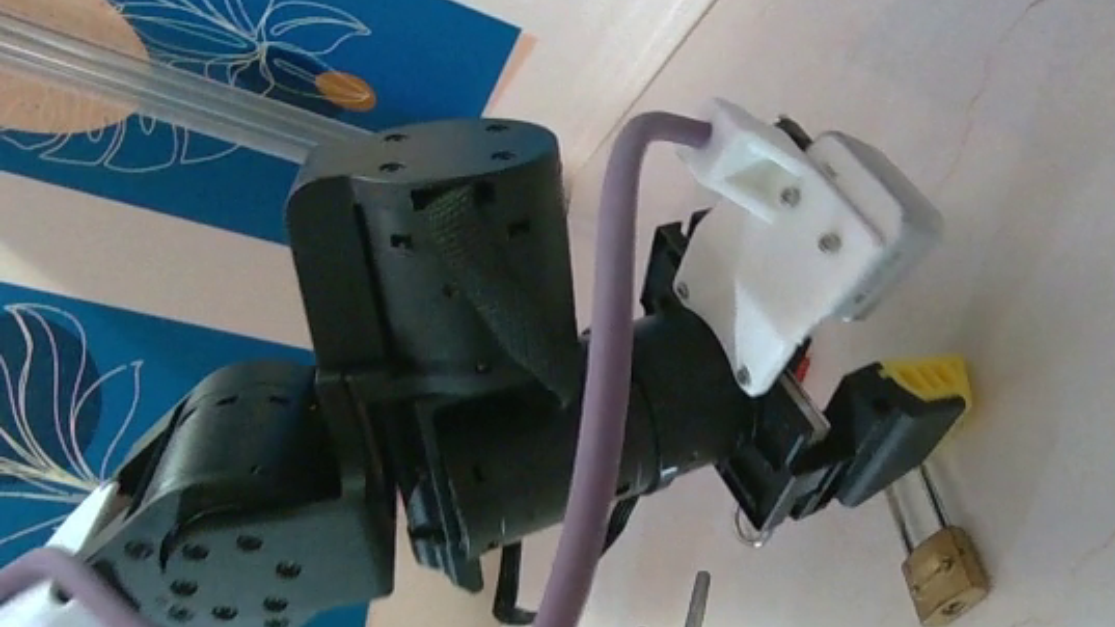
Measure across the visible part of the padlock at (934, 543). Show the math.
Actual size ≈ 2.3 cm
Endpoints: (905, 557), (962, 532)
Apparent size = √((962 - 905)² + (557 - 532)²) = 62 px
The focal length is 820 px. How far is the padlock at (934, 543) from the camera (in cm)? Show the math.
Depth = focal length · actual size / apparent size = 820 · 2.3 / 62 = 30.4 cm
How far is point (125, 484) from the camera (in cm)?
24.5
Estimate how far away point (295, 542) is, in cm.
21.8
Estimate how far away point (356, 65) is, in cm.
79.3
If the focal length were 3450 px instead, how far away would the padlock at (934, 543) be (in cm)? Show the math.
Depth = focal length · actual size / apparent size = 3450 · 2.3 / 62 = 128.0 cm
